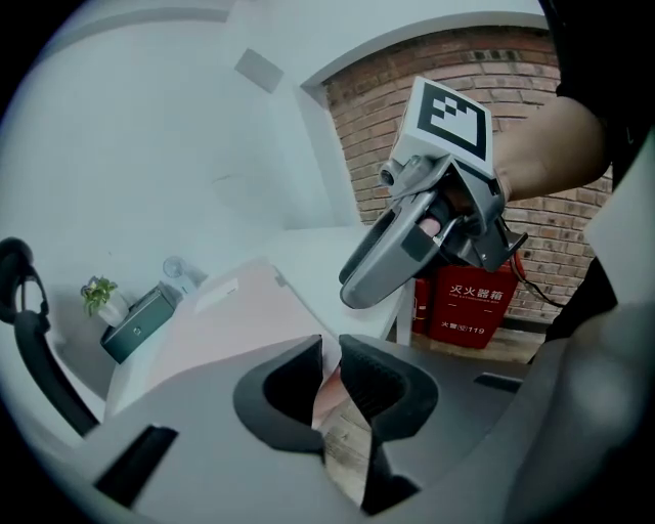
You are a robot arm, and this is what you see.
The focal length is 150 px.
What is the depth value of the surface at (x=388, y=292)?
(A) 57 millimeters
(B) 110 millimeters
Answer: B
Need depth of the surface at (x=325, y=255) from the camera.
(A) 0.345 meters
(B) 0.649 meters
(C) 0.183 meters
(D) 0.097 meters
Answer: A
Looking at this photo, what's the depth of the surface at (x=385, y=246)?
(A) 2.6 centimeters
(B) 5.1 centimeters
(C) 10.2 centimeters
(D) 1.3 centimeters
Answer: C
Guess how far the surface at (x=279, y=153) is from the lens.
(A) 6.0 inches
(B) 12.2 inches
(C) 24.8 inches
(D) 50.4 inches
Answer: C
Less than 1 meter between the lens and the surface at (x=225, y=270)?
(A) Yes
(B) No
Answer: A
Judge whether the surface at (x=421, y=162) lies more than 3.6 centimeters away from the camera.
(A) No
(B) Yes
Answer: B
